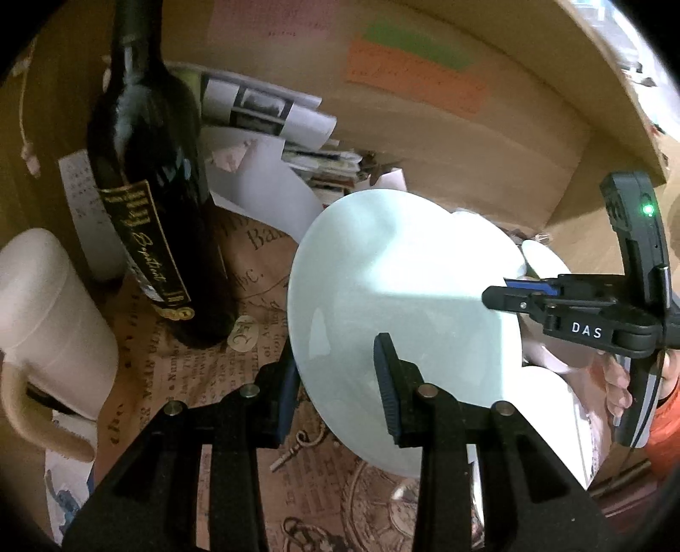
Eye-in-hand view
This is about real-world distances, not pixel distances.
Point <457, 415> and point <301, 260> are 95 millimetres apart.
The camera is separated from point <301, 260> by 125 millimetres.
The distance between the lens and point <396, 131> is 315 millimetres.
The photo places point <500, 379> at a depth of 141 millimetres.
The depth of point <457, 415> is 63 millimetres.
Depth-wise, of point <331, 235> and point <339, 343>, the nearer is point <339, 343>.
Straight-line distance, point <339, 343> to point <500, 379>: 116 millimetres.
